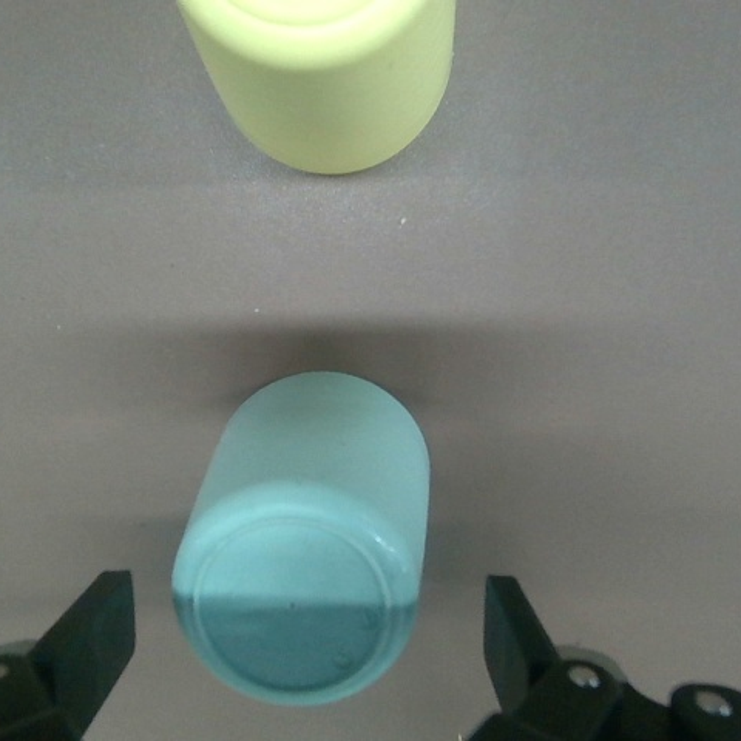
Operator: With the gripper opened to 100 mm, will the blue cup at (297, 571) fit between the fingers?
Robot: yes
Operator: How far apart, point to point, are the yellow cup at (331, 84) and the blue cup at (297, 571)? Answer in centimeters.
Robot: Around 10.5 cm.
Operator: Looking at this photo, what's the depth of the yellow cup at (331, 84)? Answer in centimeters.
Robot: Looks like 12.6 cm.
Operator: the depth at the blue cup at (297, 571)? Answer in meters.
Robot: The depth is 0.130 m.
